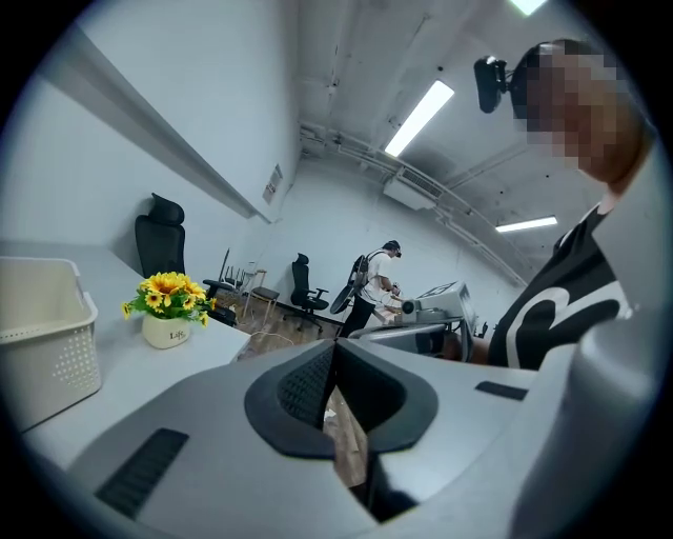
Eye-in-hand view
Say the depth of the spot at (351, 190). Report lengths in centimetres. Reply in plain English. Along the camera's viewing axis, the spot at (351, 190) is 286 centimeters out.
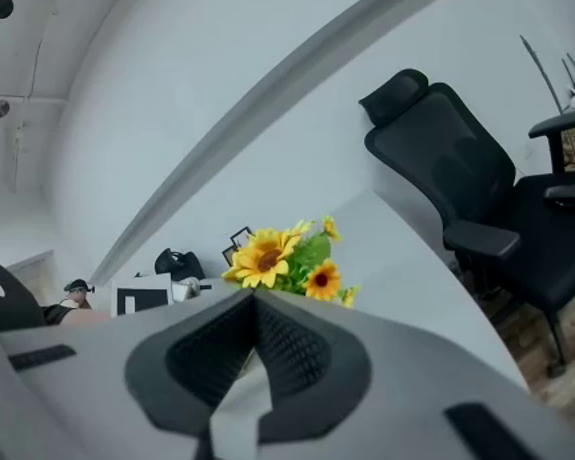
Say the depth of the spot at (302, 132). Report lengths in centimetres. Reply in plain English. Along the camera's viewing axis, the spot at (302, 132) is 89 centimeters out.
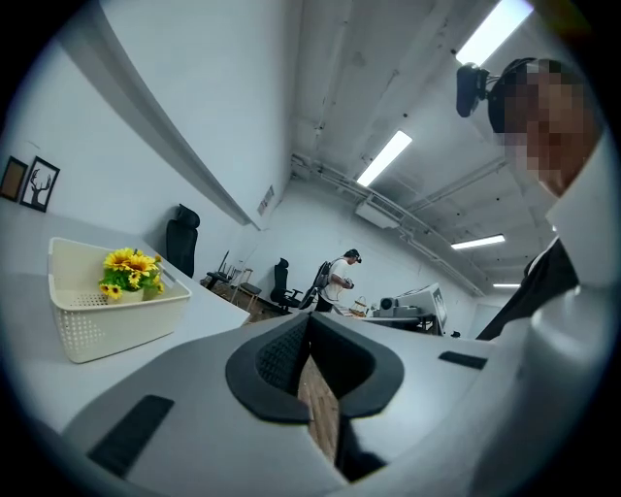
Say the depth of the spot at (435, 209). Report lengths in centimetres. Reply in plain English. Along the camera's viewing axis, the spot at (435, 209) is 248 centimeters out.
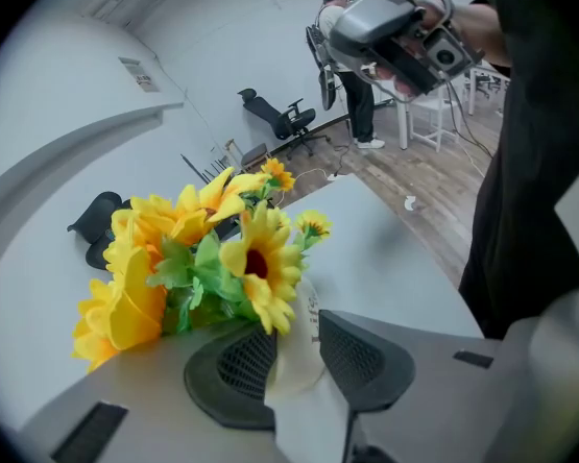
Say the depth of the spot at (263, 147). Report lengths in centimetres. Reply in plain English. Along the camera's viewing axis, the spot at (263, 147) is 162 centimeters out.
